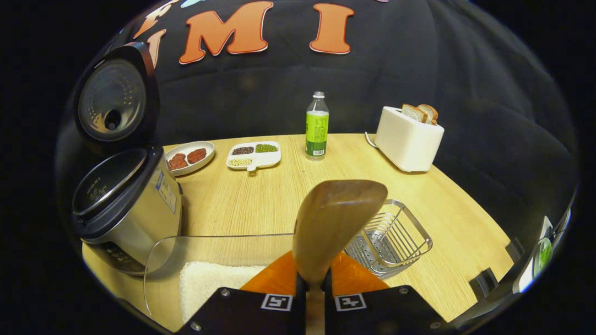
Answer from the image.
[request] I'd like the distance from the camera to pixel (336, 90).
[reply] Approx. 66.2 cm
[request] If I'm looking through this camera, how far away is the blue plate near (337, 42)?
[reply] Not visible
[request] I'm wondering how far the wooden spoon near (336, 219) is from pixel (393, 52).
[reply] Approx. 88.2 cm
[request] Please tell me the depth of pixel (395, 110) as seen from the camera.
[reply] Approx. 45.8 cm
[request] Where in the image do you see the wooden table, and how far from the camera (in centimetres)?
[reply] (245, 199), 35.4 cm
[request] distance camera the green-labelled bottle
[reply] Approx. 45.1 cm
